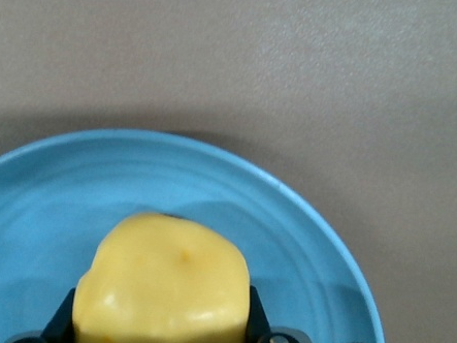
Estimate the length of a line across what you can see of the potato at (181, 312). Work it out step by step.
Real size ≈ 5.5 cm
Edges: (72, 312), (249, 312)
Size in pixels = 249 − 72 = 177 px
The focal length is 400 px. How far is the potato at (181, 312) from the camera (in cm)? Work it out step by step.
Distance = focal length × real size / size in pixels = 400 × 5.5 / 177 = 12.4 cm
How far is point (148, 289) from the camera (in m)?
0.120
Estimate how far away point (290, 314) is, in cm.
15.9
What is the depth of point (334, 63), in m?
0.152
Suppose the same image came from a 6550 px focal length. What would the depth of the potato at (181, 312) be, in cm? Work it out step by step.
Distance = focal length × real size / size in pixels = 6550 × 5.5 / 177 = 203.5 cm
